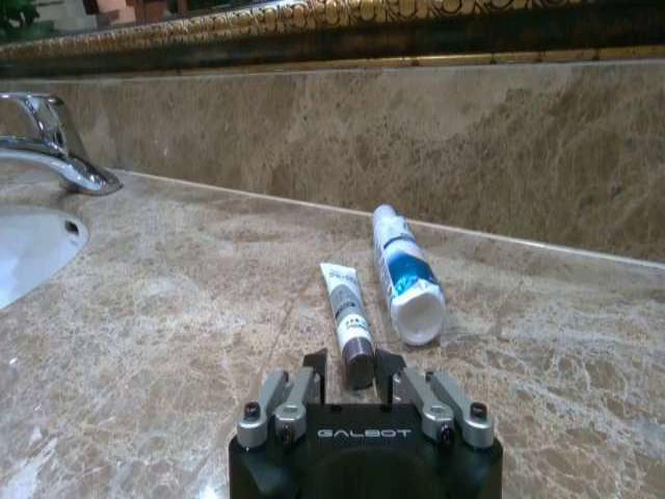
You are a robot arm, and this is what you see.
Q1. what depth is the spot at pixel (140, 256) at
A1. Close to 37.8 centimetres.

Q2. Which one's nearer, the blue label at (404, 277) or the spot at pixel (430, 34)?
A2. The blue label at (404, 277) is nearer.

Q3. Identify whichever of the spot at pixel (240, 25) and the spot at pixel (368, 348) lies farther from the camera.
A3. The spot at pixel (240, 25), I'd say.

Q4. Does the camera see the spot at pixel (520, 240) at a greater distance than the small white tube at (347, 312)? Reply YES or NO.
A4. YES

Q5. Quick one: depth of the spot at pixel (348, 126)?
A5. The depth is 38.4 centimetres.

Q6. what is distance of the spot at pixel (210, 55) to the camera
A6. It's roughly 44.6 centimetres from the lens.

